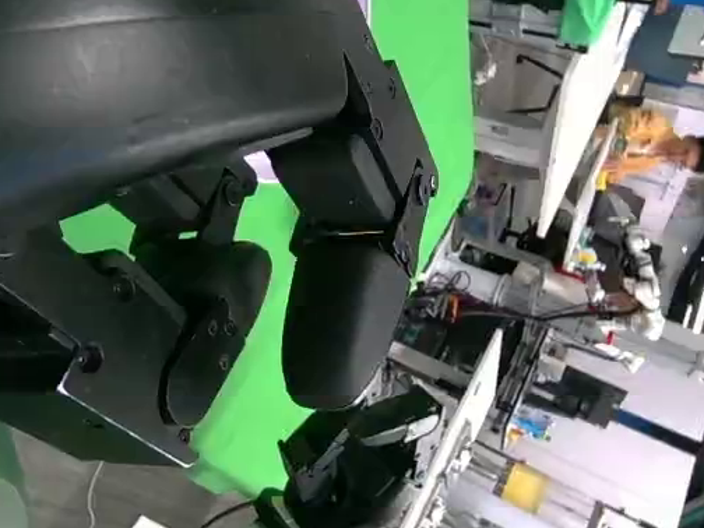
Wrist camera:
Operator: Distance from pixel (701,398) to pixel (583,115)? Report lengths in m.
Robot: approx. 2.3 m
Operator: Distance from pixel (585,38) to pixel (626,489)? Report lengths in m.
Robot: approx. 2.6 m
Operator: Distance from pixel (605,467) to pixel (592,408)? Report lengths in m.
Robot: approx. 0.3 m
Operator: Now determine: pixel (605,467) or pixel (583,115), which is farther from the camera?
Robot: pixel (605,467)
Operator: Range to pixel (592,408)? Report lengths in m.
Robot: approx. 2.9 m
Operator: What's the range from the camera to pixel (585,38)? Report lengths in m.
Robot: approx. 1.0 m
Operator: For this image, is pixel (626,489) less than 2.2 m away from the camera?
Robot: no
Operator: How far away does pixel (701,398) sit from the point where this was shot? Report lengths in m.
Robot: approx. 2.9 m
